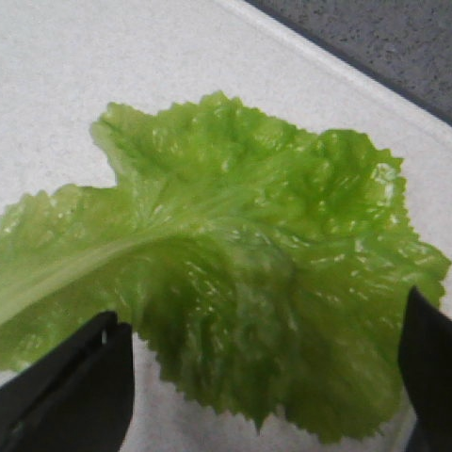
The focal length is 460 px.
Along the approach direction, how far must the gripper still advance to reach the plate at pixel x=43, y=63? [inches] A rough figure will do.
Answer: 4 in.
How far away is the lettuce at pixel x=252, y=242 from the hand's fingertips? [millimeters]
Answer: 33 mm.
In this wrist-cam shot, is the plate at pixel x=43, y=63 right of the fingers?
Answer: No.
